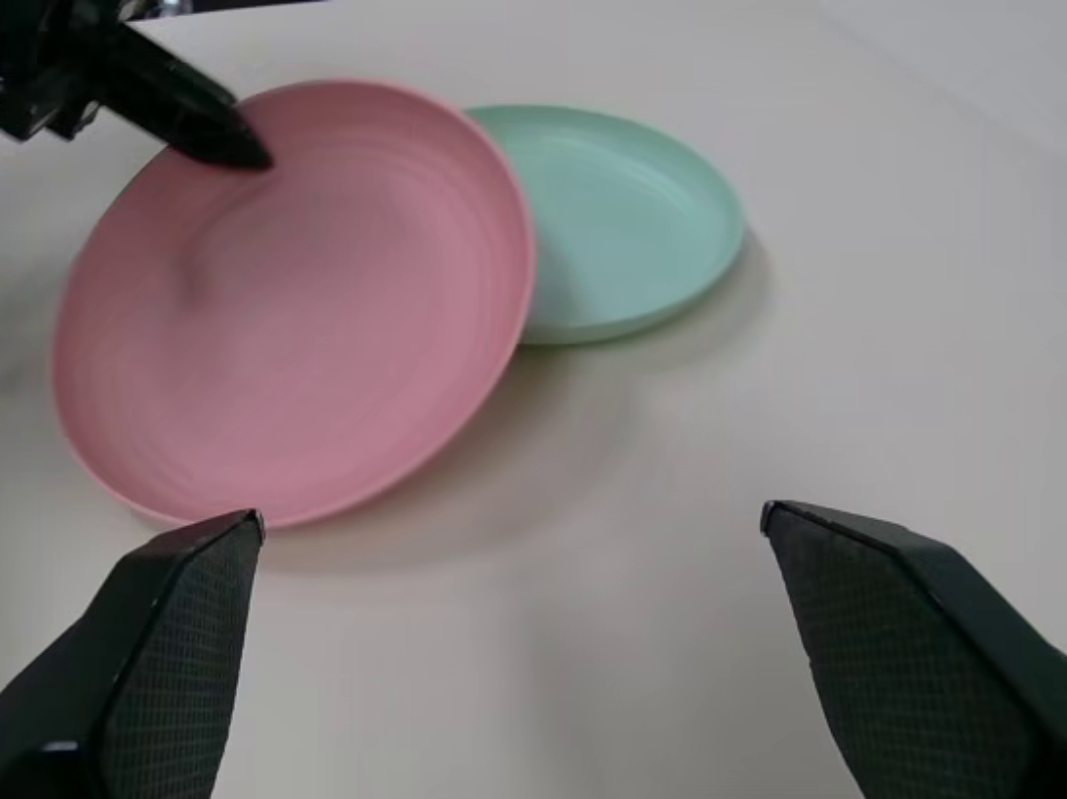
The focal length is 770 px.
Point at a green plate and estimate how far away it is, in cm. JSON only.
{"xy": [636, 219], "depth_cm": 35.7}
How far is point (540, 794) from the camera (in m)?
0.20
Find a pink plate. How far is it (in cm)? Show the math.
Position in the image: (280, 336)
Edges: (73, 445), (511, 173)
Apparent size = sqrt((511 - 73)**2 + (445 - 173)**2) = 516 px
Actual size ~ 18.4 cm
Distance = focal length * actual size / apparent size = 770 * 18.4 / 516 = 27.5 cm
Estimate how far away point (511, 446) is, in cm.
27.7
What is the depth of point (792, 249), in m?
0.34
